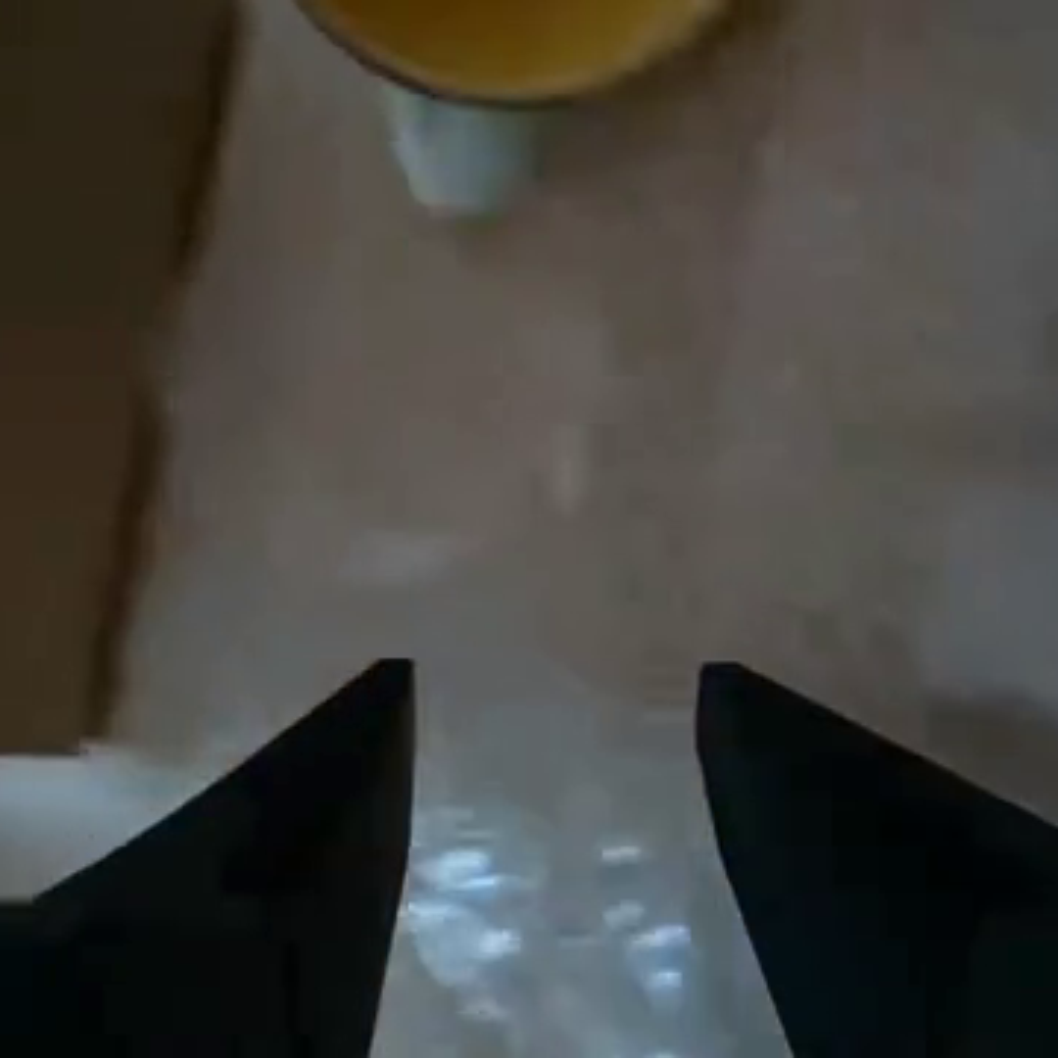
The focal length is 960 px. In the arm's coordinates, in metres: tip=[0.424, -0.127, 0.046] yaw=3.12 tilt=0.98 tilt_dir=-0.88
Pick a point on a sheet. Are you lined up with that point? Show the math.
Sheet: at (551, 683)
Going straight down, the gripper lands at: (689, 730)
Offset right in the image ≈ -0.024 m
Offset up in the image ≈ 0.010 m
Image right, in the arm's axes = (cos(yaw), sin(yaw)) = (cos(3.12), sin(3.12)) = (-1.000, 0.022)
Image up, in the arm's axes = (-sin(yaw), cos(yaw)) = (-0.022, -1.000)
Move = offset right × image right + offset up × image up = -0.024 × (-1.000, 0.022) + 0.010 × (-0.022, -1.000) = (0.024, -0.011) m
Target = tip + move = (0.424, -0.127) + (0.024, -0.011) = (0.448, -0.138) m
Distance to move = √(0.024² + (-0.011)²) = 0.026 m
Lined up (within 0.02 m)? 0.026 ≥ 0.02, so no
